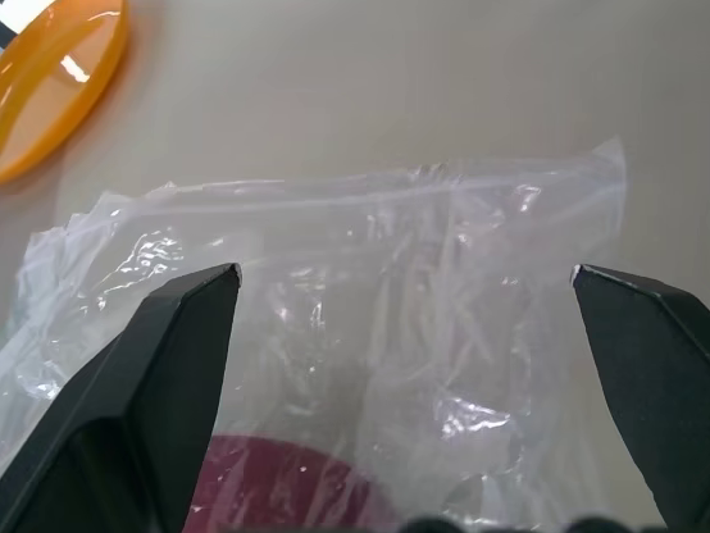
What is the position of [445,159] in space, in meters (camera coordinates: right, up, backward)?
(0.026, 0.031, -0.145)

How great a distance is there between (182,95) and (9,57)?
20.1 centimetres

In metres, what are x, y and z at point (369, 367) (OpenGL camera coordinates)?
(0.004, -0.025, -0.127)

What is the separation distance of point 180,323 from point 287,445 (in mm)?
65

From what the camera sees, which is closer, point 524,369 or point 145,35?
point 524,369

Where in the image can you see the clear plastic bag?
(379, 282)

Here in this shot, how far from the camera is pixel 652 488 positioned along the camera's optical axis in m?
0.077

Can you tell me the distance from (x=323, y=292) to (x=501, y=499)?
2.67 inches

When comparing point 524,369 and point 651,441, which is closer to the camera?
point 651,441

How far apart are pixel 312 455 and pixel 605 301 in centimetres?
7.6

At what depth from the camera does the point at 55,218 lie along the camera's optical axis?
238 millimetres

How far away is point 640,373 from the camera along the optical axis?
0.079 metres

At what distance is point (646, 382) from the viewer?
3.02 inches

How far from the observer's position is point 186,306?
0.076m

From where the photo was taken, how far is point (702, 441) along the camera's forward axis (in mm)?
66

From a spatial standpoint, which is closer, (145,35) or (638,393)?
(638,393)

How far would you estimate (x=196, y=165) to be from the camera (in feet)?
0.665

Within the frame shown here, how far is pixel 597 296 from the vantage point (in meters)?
0.092
